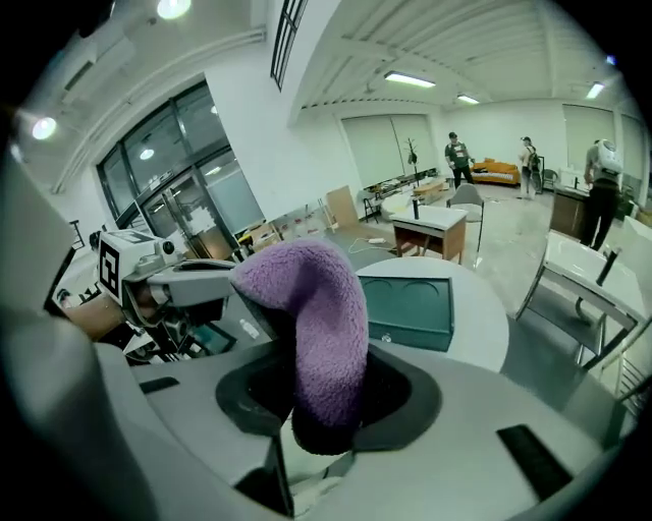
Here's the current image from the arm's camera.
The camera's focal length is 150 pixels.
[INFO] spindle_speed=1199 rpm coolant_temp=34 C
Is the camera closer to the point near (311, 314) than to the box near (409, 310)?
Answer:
Yep.
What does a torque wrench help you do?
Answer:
It helps you tighten a bolt to a set amount of torque.
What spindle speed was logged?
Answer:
The logged spindle speed was 1199 rpm.
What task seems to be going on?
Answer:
Holding or moving a soft, fuzzy item
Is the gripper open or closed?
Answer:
Closed around something
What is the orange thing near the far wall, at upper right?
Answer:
A sofa
